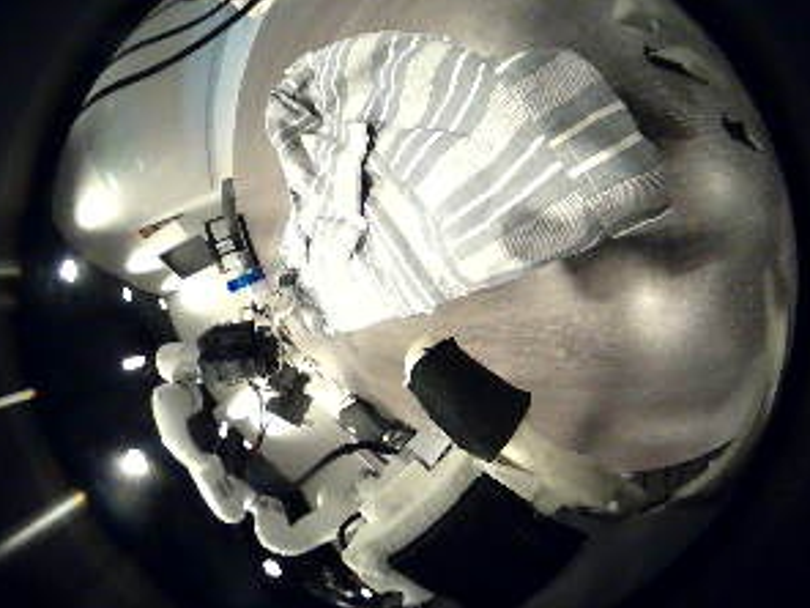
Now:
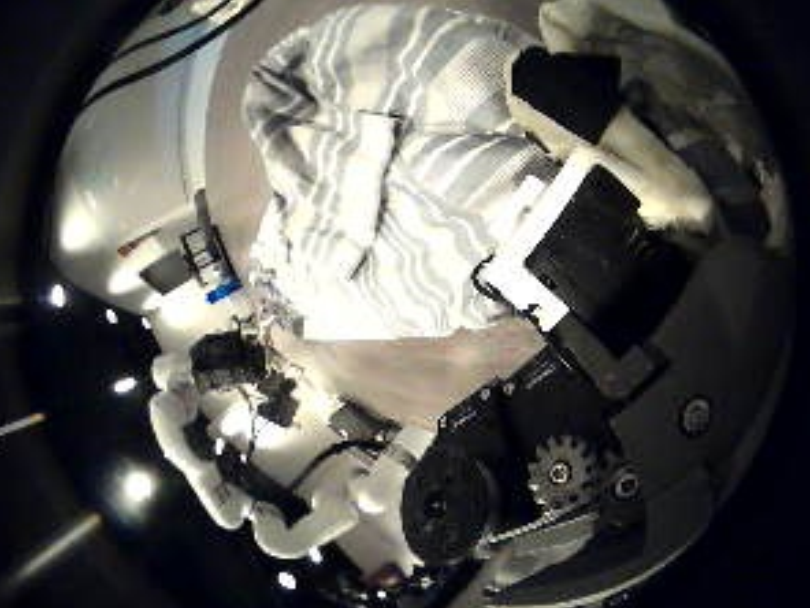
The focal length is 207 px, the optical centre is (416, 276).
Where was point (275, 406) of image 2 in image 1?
[286, 402]
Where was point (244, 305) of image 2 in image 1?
[264, 295]
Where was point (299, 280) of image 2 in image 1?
[329, 276]
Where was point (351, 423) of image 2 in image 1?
[360, 421]
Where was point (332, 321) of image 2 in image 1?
[361, 322]
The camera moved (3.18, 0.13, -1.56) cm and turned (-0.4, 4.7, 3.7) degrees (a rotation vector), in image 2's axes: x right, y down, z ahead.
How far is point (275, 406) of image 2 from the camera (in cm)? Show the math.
In image 1: (286, 402)
Lens distortion: too large to triangulate
Estimated depth ≈ 31.2 cm
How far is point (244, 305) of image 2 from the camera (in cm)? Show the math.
In image 1: (264, 295)
Lens distortion: too large to triangulate
Estimated depth ≈ 94.4 cm
